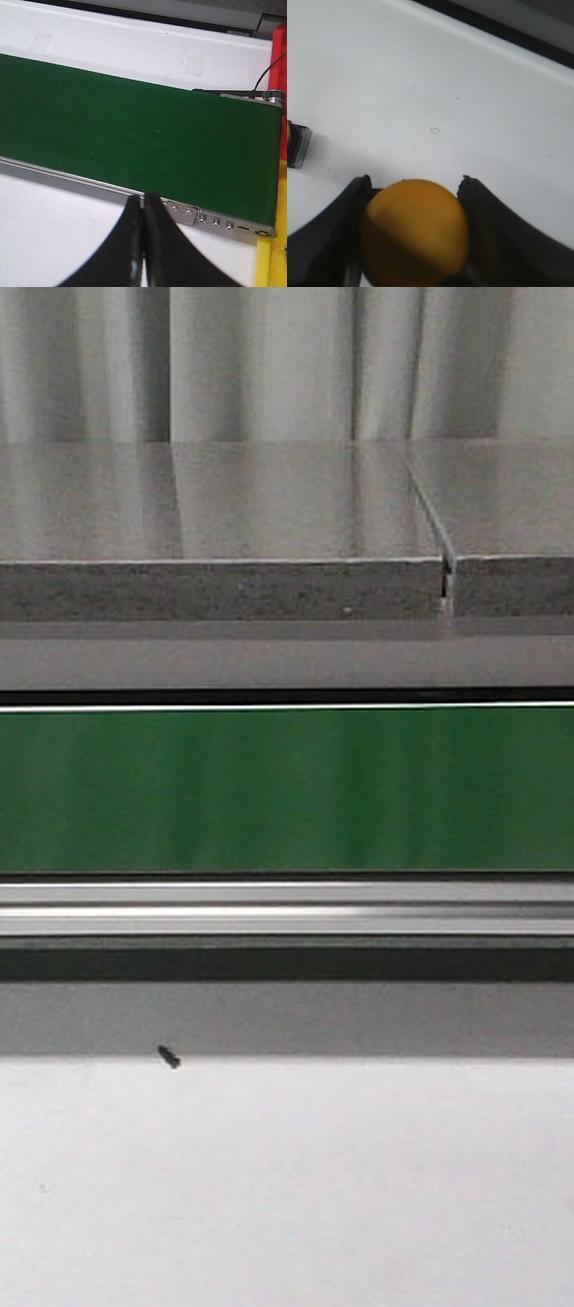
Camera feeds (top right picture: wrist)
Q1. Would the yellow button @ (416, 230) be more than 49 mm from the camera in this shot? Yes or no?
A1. Yes

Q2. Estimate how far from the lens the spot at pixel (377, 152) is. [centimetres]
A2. 27.2 cm

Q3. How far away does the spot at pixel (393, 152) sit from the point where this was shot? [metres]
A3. 0.275 m

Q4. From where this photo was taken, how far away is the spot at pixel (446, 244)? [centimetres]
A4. 10.2 cm

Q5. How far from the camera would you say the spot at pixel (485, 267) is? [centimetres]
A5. 9.5 cm

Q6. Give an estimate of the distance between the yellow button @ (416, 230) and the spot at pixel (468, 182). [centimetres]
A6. 3.1 cm

